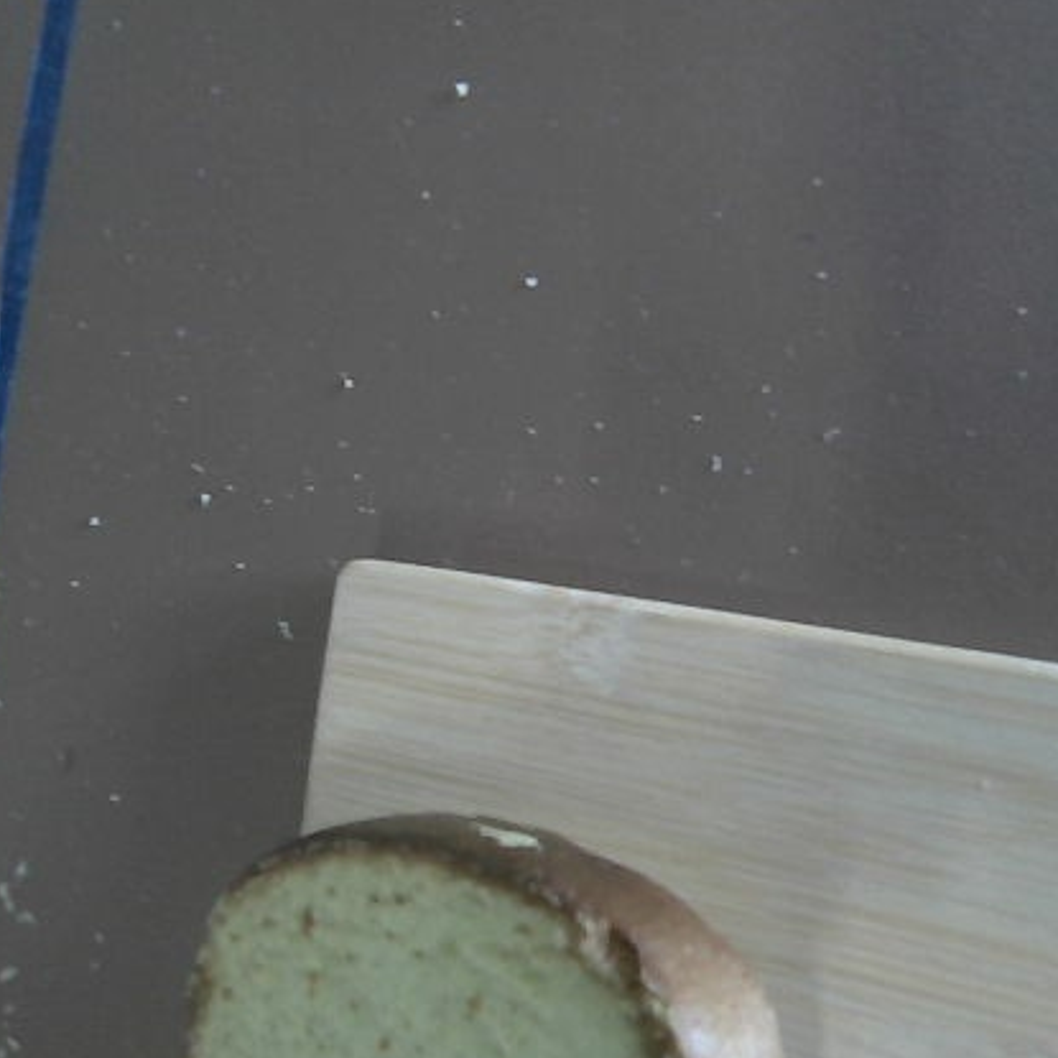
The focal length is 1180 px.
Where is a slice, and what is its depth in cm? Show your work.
Pixel: (416, 980)
Endpoints: (195, 981), (753, 981)
Size in the image = 753 − 195 = 558 px
True size ≈ 8.1 cm
Distance = focal length × true size ÷ size in the image = 1180 × 8.1 ÷ 558 = 17.1 cm
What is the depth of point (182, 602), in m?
0.255
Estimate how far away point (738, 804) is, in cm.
19.2
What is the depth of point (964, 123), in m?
0.202
